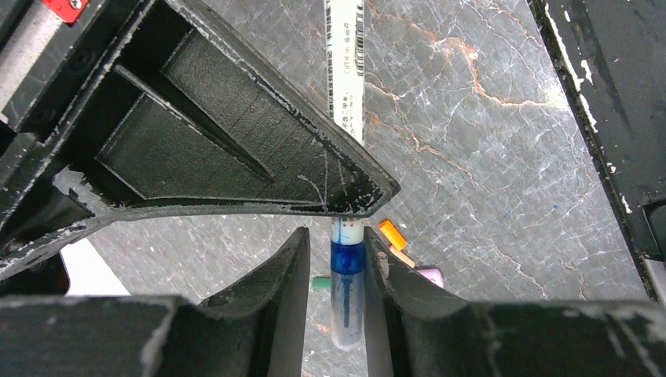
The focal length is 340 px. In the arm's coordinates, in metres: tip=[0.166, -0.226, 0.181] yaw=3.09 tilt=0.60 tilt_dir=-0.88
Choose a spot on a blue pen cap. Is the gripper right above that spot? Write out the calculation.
Blue pen cap: at (348, 254)
Spot straight below the gripper: (418, 131)
Error right in the image ≈ 0.016 m, ignoring height (the point only appears left of the landing spot because of the viewpoint)
Error up in the image ≈ 0.006 m, ignoring height (the point only appears below the landing spot because of the viewpoint)
Image right, in the arm's axes = (cos(yaw), sin(yaw)) = (cos(3.09), sin(3.09)) = (-0.999, 0.052)
Image up, in the arm's axes = (-sin(yaw), cos(yaw)) = (-0.052, -0.999)
Move = error right × image right + error up × image up = 0.016 × (-0.999, 0.052) + 0.006 × (-0.052, -0.999) = (-0.016, -0.005) m
Target = tip + move = (0.166, -0.226) + (-0.016, -0.005) = (0.150, -0.231) m
Length of the move = √((-0.016)² + (-0.005)²) = 0.017 m
Lined up (within 0.02 m)? 0.017 < 0.02, so yes
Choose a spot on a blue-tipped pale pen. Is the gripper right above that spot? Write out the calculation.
Blue-tipped pale pen: at (345, 71)
Spot straight below the gripper: (418, 131)
Error right in the image ≈ 0.012 m, ignoring height (the point only appears left of the landing spot because of the viewpoint)
Error up in the image ≈ 0.070 m
Image right, in the arm's axes = (cos(yaw), sin(yaw)) = (cos(3.09), sin(3.09)) = (-0.999, 0.052)
Image up, in the arm's axes = (-sin(yaw), cos(yaw)) = (-0.052, -0.999)
Move = error right × image right + error up × image up = 0.012 × (-0.999, 0.052) + 0.070 × (-0.052, -0.999) = (-0.016, -0.069) m
Target = tip + move = (0.166, -0.226) + (-0.016, -0.069) = (0.150, -0.295) m
Length of the move = √((-0.016)² + (-0.069)²) = 0.071 m
Lined up (within 0.02 m)? 0.071 ≥ 0.02, so no
